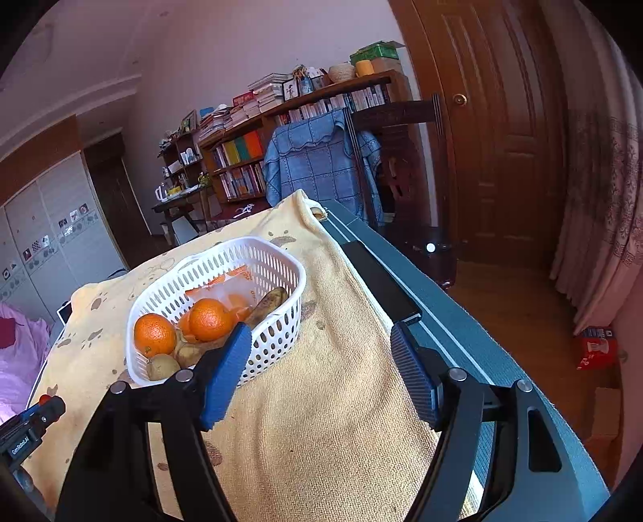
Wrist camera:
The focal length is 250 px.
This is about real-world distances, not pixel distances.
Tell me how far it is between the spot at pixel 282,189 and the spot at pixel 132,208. About 494.5 cm.
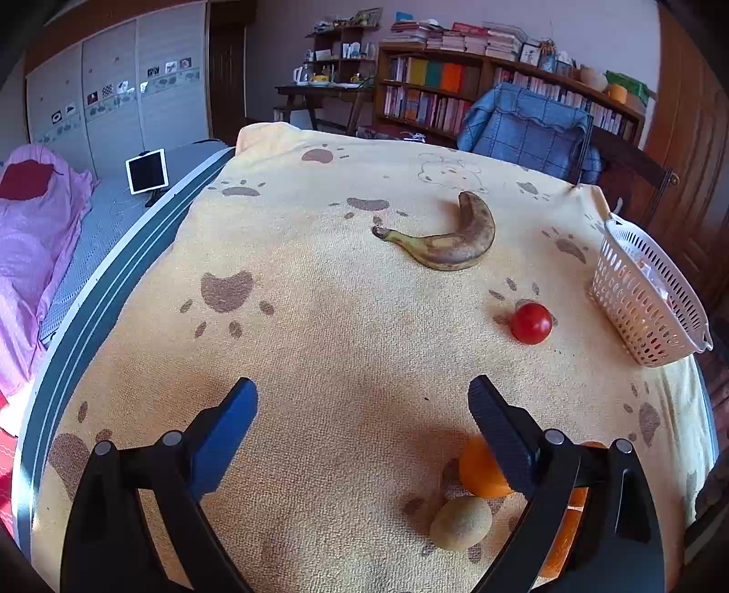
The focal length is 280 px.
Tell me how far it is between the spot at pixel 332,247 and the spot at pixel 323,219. About 4.0 cm.
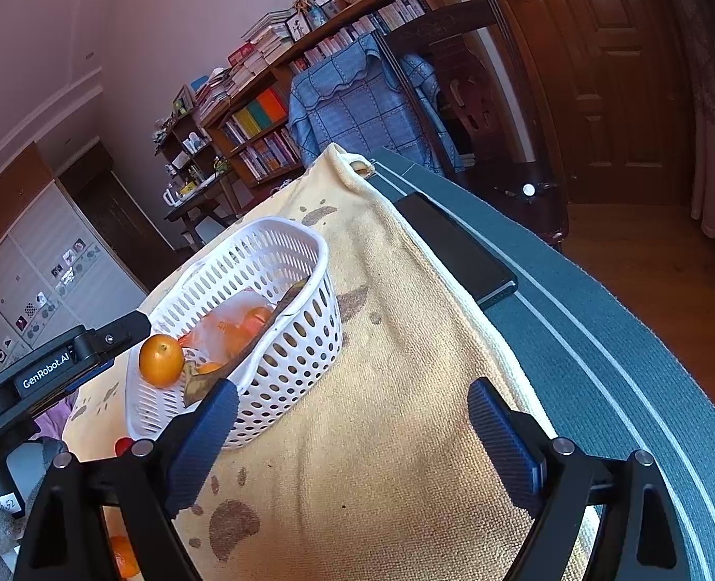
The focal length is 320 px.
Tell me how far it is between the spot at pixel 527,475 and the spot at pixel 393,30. About 106.6 cm.
